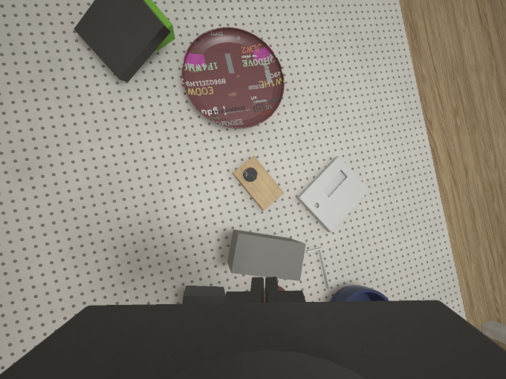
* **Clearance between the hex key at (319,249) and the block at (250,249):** 3.2 cm
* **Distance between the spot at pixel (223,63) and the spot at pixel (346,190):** 29.4 cm
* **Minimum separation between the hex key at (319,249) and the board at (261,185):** 10.3 cm
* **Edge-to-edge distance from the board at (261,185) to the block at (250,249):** 3.8 cm
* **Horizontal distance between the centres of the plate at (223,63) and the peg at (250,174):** 15.6 cm
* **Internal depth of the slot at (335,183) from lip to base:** 0.7 cm
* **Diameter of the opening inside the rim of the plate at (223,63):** 15.9 cm
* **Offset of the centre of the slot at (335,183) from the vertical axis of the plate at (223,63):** 23.7 cm
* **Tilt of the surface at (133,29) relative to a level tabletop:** 25°
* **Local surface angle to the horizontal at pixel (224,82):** 0°
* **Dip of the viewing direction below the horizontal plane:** 79°
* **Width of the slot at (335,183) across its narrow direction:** 1.7 cm
